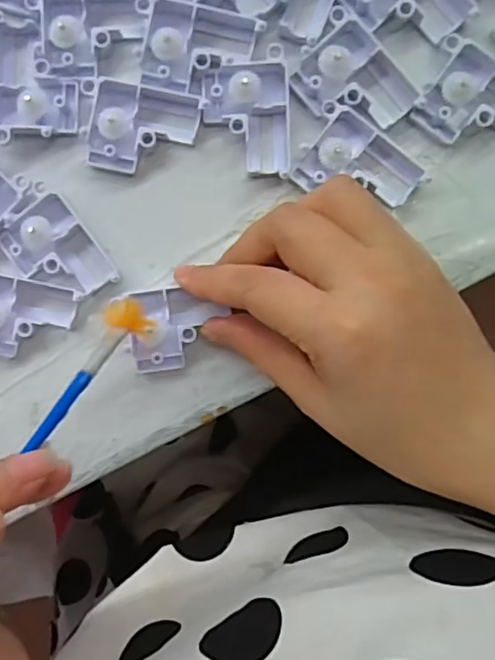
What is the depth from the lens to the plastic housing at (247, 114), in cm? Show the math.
Edge pixels: (253, 61), (253, 175)
Physical size across the view: about 4.8 cm
Size in pixels = 175 - 61 = 114 px
Focal length: about 590 px
Distance = focal length * physical size / size in pixels = 590 * 4.8 / 114 = 24.8 cm
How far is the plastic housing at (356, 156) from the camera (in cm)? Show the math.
Edge pixels: (318, 138), (404, 203)
Physical size across the view: about 4.5 cm
Size in pixels = sqrt((404 - 318)^2 + (203 - 138)^2) = 108 px
Distance = focal length * physical size / size in pixels = 590 * 4.5 / 108 = 24.6 cm
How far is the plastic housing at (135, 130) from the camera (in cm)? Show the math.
Edge pixels: (89, 126), (200, 126)
Physical size across the view: about 4.7 cm
Size in pixels = 200 - 89 = 111 px
Distance = focal length * physical size / size in pixels = 590 * 4.7 / 111 = 25.0 cm
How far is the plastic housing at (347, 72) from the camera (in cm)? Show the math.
Edge pixels: (318, 41), (388, 127)
Physical size across the view: about 4.6 cm
Size in pixels = sqrt((388 - 318)^2 + (127 - 41)^2) = 111 px
Distance = focal length * physical size / size in pixels = 590 * 4.6 / 111 = 24.5 cm
